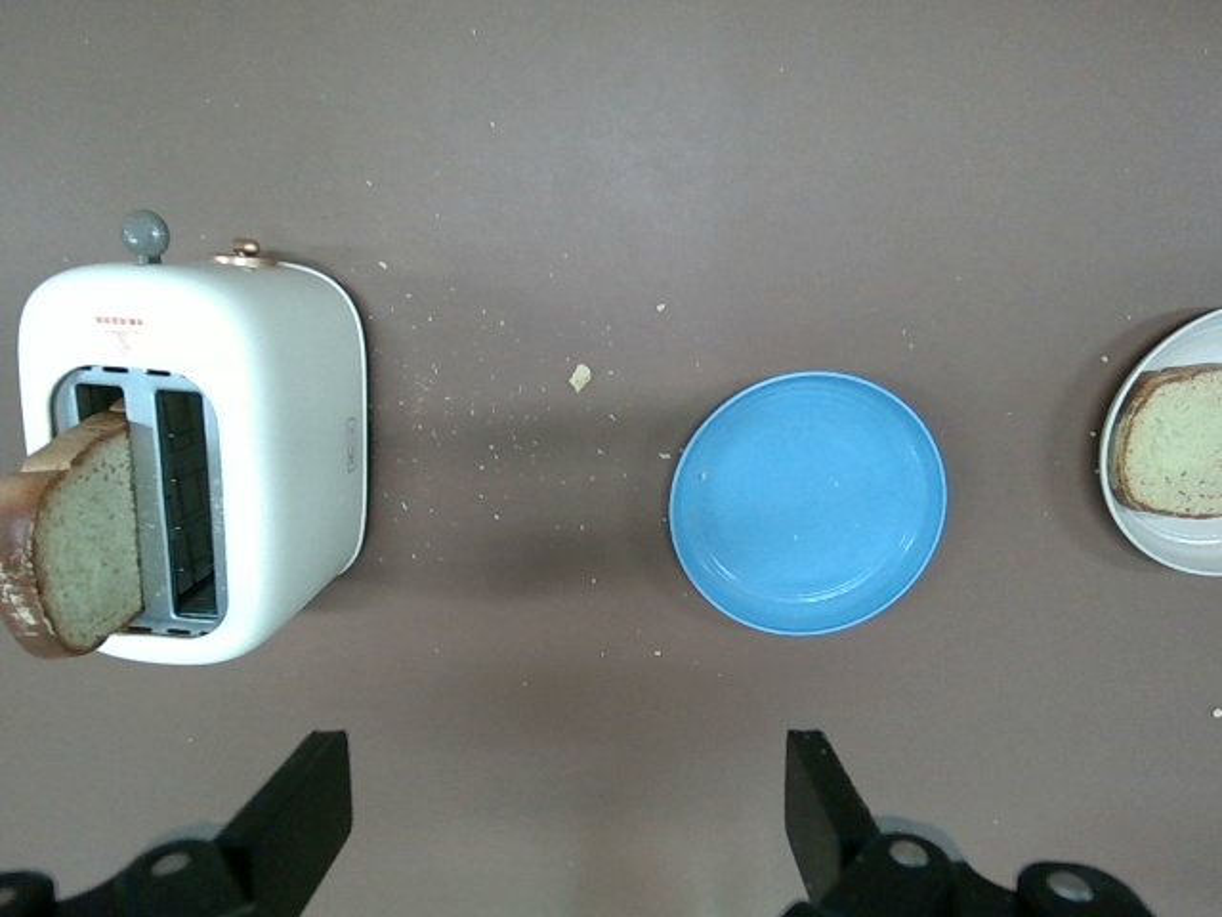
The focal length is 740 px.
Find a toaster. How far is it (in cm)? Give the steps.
Position in the image: (231, 354)
Edges: (193, 264), (193, 663)
Size in pixels = 663 - 264 = 399 px
Real size ~ 21.9 cm
Depth = focal length * real size / size in pixels = 740 * 21.9 / 399 = 40.6 cm
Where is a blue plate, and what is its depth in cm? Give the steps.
Position in the image: (808, 495)
Edges: (671, 504), (946, 504)
Size in pixels = 946 - 671 = 275 px
Real size ~ 19.7 cm
Depth = focal length * real size / size in pixels = 740 * 19.7 / 275 = 53.0 cm
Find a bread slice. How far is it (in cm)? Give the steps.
Position in the image: (69, 554)
Edges: (58, 437), (75, 654)
Size in pixels = sqrt((75 - 58)**2 + (654 - 437)**2) = 218 px
Real size ~ 10.6 cm
Depth = focal length * real size / size in pixels = 740 * 10.6 / 218 = 36.0 cm
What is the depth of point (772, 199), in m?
0.500
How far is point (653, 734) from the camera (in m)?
0.605
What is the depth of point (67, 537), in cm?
34.5
